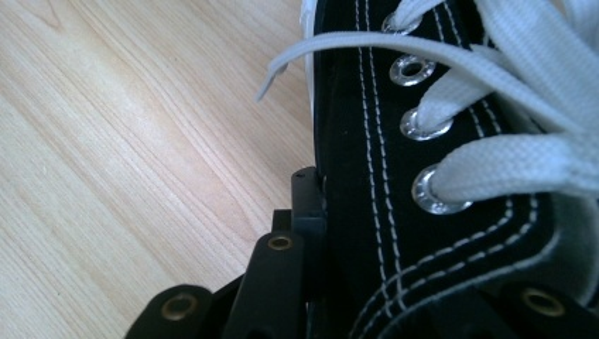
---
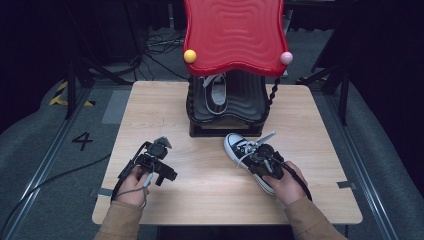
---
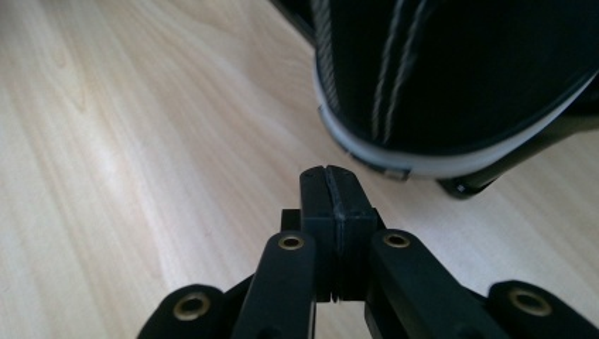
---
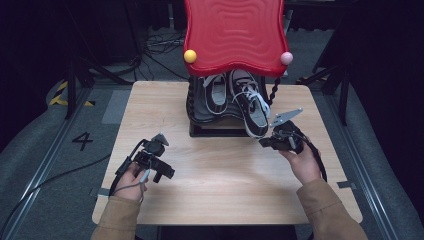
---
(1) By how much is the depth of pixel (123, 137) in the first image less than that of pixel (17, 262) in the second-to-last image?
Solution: 4.8 cm.
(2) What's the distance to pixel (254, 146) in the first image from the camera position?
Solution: 14.1 cm.
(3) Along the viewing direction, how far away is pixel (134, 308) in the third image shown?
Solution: 18.2 cm.
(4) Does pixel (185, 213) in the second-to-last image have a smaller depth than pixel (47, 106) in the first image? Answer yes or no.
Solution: No.
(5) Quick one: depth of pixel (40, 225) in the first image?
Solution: 14.2 cm.
